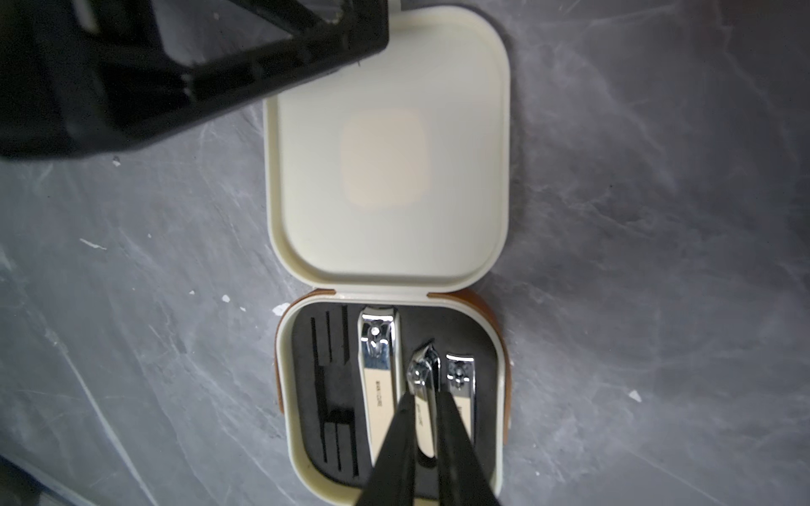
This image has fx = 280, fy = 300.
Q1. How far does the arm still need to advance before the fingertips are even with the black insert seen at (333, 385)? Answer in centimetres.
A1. Around 3.5 cm

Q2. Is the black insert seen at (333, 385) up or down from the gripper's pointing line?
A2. Down

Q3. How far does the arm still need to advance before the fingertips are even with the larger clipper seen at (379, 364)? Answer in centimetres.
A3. Around 3.0 cm

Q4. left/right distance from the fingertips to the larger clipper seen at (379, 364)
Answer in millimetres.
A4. Left by 15 mm

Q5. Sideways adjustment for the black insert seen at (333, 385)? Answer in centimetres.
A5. Left by 3.9 cm

